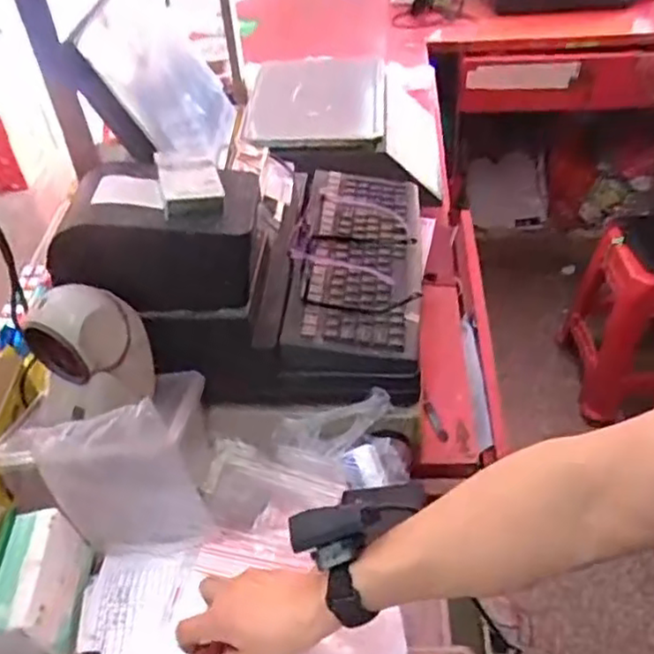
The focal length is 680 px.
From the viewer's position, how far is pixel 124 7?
836 mm

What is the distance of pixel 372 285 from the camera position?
84.6 centimetres

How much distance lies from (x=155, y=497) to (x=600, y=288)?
1.767 m

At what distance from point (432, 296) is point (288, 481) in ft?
1.726

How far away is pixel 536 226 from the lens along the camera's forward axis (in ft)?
7.906

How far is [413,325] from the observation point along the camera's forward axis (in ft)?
2.637

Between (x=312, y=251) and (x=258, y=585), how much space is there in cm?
44.0

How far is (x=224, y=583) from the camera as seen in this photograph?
22.83 inches

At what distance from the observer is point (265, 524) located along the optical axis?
705mm

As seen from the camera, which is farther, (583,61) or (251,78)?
(583,61)

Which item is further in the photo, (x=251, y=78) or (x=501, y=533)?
(x=251, y=78)

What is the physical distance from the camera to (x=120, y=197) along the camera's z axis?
73.6 centimetres

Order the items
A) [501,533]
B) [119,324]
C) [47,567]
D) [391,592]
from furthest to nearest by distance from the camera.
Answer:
[119,324]
[47,567]
[391,592]
[501,533]

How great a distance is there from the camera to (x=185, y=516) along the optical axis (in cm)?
66.6

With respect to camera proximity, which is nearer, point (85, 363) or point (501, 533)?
point (501, 533)

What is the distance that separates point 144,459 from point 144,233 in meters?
0.217

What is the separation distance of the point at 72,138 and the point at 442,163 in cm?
100.3

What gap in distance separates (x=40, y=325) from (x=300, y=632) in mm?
368

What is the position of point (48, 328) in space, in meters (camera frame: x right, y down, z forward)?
(-0.263, 0.002, 0.645)

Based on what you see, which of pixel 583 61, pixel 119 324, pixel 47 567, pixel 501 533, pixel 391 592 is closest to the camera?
pixel 501 533

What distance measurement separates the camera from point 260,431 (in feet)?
2.743

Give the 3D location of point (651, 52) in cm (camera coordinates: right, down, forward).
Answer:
(88.8, -74.9, 185.8)

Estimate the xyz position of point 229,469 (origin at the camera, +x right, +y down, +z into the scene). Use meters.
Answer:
(-0.112, 0.164, 0.776)
